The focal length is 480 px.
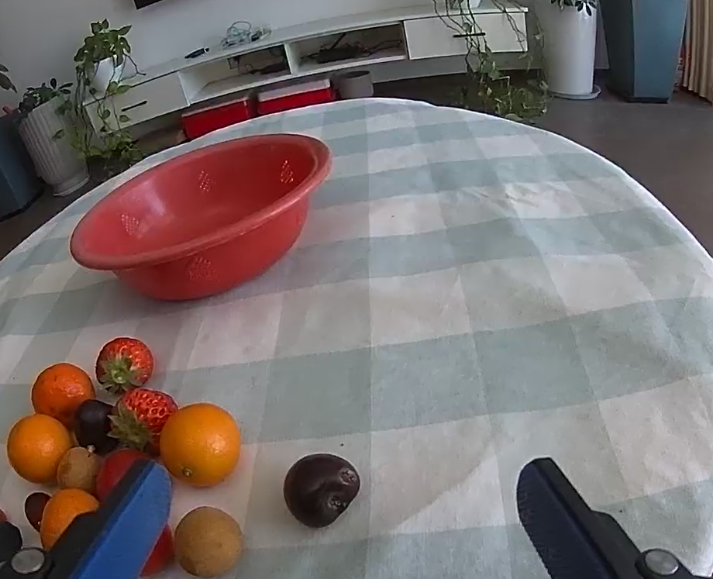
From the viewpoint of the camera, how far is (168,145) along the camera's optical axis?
209.9cm

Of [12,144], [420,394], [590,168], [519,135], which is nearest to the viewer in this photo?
[420,394]

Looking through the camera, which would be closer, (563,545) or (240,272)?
(563,545)

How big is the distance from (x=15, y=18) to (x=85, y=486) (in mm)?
2800

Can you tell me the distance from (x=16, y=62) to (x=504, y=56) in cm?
250.0

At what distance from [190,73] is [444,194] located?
2.032m

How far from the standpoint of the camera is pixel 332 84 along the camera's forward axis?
207.9cm

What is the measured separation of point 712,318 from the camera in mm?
211

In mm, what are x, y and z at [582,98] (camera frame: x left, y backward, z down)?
(-1021, -1864, -887)

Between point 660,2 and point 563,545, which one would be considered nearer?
point 563,545

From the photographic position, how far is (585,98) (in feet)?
6.145

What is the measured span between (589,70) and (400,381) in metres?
2.143

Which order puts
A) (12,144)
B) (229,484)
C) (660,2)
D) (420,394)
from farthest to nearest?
(12,144)
(660,2)
(420,394)
(229,484)

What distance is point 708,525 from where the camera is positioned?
5.21 inches

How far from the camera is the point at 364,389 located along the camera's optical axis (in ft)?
0.743

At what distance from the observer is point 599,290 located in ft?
0.811

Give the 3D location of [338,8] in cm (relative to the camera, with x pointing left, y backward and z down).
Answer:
(7.5, -199.6, -135.1)

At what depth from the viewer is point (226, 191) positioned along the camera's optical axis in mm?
399

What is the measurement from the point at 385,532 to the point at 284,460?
0.195 ft

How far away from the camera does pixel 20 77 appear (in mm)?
1954

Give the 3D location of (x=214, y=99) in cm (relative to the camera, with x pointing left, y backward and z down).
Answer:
(67.1, -209.2, -92.6)

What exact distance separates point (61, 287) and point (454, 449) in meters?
0.356
